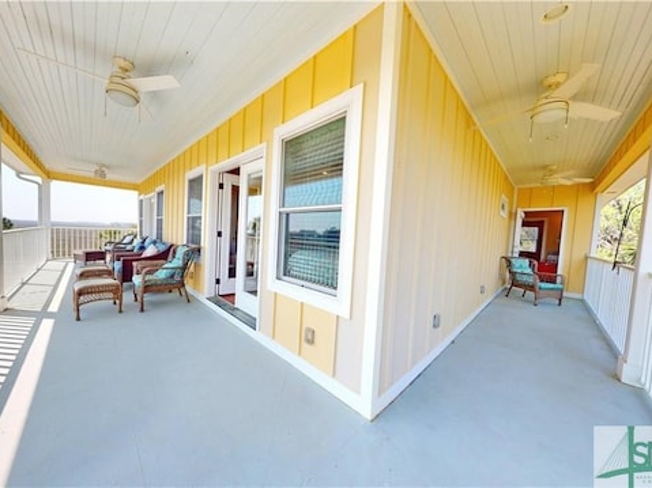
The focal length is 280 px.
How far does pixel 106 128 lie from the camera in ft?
13.8

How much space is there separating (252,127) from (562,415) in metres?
3.60

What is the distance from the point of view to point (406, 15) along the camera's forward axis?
5.90 feet

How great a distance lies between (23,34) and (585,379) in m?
5.59

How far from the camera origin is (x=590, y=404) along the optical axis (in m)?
2.18

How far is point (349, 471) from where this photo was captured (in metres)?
1.38

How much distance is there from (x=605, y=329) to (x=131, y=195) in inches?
474

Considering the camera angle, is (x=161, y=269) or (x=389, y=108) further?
(x=161, y=269)

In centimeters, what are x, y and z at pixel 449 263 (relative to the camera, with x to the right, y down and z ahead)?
(124, 19, 294)

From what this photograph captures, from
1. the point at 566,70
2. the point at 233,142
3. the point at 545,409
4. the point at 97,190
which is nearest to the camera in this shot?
the point at 545,409

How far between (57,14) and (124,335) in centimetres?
279

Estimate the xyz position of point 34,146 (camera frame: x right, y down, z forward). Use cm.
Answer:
(-588, -197, 512)

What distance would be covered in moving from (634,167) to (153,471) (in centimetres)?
634

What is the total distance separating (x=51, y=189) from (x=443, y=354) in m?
10.2

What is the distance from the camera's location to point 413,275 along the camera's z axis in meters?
2.20

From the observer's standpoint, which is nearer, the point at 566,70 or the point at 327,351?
the point at 327,351

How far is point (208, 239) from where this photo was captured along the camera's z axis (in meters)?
4.01

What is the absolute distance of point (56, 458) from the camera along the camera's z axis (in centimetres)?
125

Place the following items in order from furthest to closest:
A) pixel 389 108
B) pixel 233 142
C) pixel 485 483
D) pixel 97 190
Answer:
pixel 97 190 > pixel 233 142 > pixel 389 108 > pixel 485 483

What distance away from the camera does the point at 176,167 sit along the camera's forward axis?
5.28 meters

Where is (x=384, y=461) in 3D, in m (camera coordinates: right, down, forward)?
(0.29, 1.13, 1.47)

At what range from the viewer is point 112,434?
4.72 feet

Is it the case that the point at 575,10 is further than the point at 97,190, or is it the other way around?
the point at 97,190
